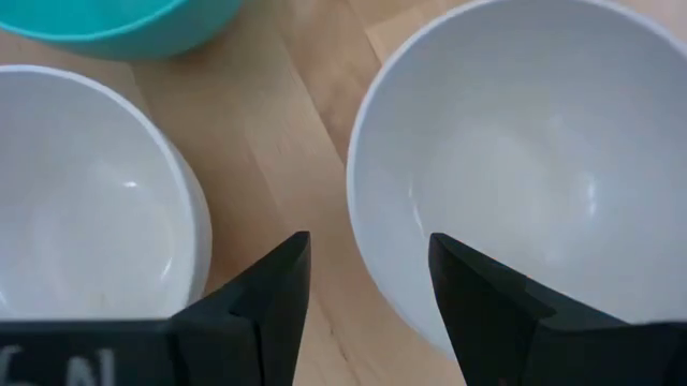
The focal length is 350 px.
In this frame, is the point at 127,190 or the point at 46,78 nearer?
the point at 46,78

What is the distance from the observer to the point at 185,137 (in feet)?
0.671

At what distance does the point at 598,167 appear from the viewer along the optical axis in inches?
7.27

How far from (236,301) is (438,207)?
0.150 m

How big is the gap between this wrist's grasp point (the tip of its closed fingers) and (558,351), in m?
0.061

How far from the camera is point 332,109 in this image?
0.660 ft

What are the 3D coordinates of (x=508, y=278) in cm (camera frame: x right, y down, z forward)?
(3.6, 1.9, 7.4)

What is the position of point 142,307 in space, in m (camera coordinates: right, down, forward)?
(-0.111, 0.064, 0.191)

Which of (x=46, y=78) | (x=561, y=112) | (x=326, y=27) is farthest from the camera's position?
(x=326, y=27)

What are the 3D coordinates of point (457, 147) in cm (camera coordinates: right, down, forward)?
(6.5, -2.5, 19.6)

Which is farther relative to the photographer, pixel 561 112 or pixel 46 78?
pixel 561 112

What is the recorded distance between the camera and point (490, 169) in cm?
19.4

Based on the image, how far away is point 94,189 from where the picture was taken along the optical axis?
191 millimetres

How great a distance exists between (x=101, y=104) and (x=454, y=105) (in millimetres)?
167

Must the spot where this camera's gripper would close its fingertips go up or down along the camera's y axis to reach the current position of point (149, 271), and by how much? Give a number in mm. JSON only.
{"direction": "down", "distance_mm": 27}

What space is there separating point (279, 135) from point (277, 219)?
48 mm

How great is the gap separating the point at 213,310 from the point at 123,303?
170 millimetres

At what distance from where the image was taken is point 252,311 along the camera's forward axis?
0.061 metres

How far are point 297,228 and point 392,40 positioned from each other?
123mm

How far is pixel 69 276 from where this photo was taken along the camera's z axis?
192 mm

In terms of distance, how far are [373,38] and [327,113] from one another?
5.2cm

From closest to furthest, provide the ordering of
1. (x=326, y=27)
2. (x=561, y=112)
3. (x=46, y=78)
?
(x=46, y=78)
(x=561, y=112)
(x=326, y=27)

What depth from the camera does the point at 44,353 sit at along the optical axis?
3.3 cm

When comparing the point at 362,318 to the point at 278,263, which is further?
the point at 362,318

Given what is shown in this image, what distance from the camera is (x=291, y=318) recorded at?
0.080 metres

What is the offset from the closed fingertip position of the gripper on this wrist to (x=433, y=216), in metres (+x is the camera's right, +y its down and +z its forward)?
(0.040, -0.005, 0.085)

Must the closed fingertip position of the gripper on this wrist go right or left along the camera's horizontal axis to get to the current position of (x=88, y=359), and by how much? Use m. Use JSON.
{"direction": "left", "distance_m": 0.035}
